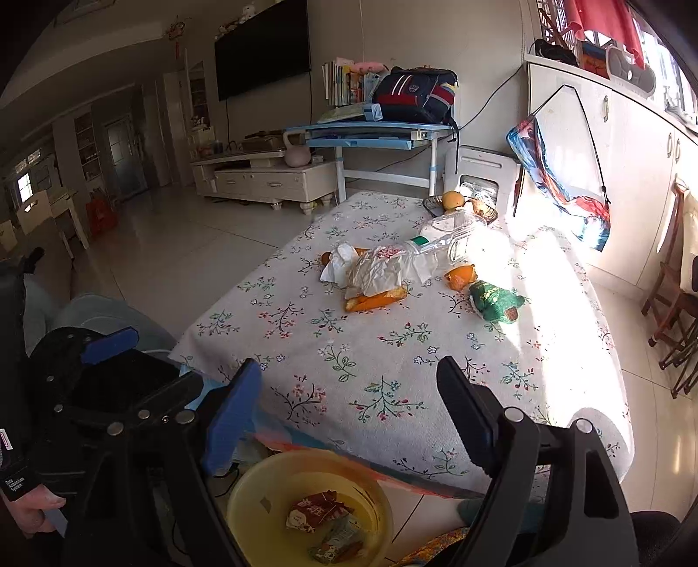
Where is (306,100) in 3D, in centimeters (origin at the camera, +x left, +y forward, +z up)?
(31.3, 156.1, 139.2)

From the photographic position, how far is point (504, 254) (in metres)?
0.369

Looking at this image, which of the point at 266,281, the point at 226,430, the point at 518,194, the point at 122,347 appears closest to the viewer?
the point at 226,430

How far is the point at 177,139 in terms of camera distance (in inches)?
113.69

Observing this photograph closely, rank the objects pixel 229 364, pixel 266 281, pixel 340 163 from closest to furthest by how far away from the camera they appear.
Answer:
pixel 229 364
pixel 266 281
pixel 340 163

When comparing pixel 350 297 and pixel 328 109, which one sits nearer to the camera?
pixel 350 297

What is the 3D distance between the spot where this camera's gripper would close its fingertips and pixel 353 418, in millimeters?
89

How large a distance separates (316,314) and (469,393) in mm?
222

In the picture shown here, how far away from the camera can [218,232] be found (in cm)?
161.5

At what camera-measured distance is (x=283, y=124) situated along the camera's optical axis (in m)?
1.782

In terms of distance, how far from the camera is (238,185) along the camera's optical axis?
6.178 ft

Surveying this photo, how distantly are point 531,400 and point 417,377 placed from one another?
0.108 meters

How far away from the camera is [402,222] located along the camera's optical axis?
469mm

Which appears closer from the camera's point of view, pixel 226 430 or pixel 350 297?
pixel 226 430

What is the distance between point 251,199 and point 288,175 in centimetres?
50.3

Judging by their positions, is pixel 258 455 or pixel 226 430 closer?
pixel 226 430

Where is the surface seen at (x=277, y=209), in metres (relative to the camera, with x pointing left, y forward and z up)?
(0.506, 1.787, 0.591)

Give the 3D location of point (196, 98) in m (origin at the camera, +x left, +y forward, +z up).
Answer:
(1.827, 2.190, 2.328)

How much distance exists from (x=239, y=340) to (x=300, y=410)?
10.0cm

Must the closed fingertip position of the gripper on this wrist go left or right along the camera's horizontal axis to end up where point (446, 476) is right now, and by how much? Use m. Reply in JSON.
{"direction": "right", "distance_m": 0.076}

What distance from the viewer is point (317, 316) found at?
28.7 centimetres

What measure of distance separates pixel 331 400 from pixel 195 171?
2.883 m

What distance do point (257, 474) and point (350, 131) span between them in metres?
1.342

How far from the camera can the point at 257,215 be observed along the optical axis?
5.792ft

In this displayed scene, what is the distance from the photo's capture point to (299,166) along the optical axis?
152.4cm

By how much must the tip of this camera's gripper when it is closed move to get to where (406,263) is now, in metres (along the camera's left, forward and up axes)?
(-0.053, 0.121, 0.064)

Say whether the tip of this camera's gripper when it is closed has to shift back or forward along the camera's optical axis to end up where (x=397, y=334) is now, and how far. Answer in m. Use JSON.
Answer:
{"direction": "forward", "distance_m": 0.133}
